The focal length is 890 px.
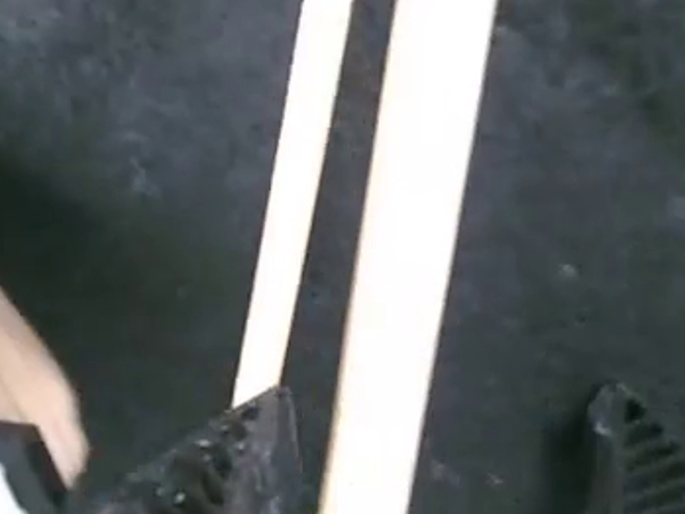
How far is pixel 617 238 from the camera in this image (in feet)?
0.393

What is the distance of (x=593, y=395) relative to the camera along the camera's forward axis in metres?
0.122

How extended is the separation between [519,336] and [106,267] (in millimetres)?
58

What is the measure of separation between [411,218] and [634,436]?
0.040 metres

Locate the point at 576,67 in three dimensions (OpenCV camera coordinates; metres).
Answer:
(0.031, -0.025, 0.118)

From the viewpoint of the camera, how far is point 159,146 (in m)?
0.123

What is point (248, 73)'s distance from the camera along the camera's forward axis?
4.76 inches

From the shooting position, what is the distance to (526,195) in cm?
12.0

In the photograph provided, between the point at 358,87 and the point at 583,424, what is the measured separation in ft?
0.183

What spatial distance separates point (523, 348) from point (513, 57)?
0.039 meters

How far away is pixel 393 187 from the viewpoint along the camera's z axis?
121mm

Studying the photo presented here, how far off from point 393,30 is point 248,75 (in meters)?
0.020

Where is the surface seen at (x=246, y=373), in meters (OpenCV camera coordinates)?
(-0.014, 0.016, 0.125)

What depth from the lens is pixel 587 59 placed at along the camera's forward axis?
0.118m

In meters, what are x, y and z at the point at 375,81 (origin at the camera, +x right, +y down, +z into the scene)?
(0.004, -0.023, 0.120)

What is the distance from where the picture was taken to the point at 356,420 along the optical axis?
12.4 centimetres

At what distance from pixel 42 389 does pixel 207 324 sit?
26 mm

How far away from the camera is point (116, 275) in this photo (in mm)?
125
